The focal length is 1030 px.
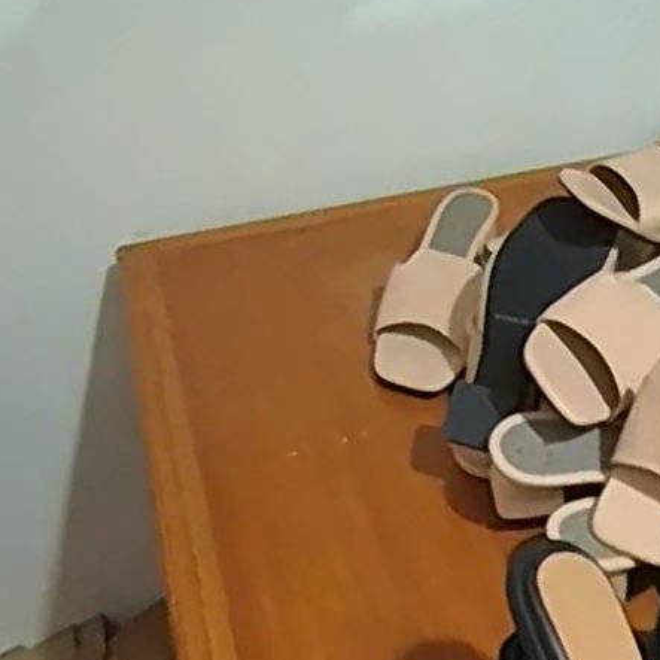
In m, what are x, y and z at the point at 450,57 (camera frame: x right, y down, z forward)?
(0.129, -0.292, 1.082)

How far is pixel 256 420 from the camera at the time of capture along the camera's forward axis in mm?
863

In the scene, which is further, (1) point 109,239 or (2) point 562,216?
(1) point 109,239

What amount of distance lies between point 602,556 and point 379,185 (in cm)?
60.3

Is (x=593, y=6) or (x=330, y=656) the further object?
(x=593, y=6)

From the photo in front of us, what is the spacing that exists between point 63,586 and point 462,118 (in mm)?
839

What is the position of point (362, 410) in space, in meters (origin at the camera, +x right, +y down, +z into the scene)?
(0.028, 0.066, 0.853)

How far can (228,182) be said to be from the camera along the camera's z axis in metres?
1.07

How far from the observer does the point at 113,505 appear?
1409 millimetres

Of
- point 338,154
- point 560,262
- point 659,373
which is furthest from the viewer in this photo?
point 338,154

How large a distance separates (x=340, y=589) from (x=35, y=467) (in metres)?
0.73

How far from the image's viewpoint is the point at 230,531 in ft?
2.52

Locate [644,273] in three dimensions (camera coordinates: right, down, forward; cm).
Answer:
(24.6, -4.4, 78.5)

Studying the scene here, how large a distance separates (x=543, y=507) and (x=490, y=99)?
568 mm

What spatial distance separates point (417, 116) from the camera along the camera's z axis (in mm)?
1115

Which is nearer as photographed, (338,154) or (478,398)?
(478,398)

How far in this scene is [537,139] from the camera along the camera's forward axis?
1.18 metres

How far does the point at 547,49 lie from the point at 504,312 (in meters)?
0.45

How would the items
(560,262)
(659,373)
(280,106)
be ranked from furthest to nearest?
1. (280,106)
2. (560,262)
3. (659,373)

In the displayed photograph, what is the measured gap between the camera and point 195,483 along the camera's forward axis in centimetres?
81.4

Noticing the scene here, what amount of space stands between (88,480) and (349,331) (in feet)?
1.95

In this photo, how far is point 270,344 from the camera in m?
0.94

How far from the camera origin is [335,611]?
71.2 cm
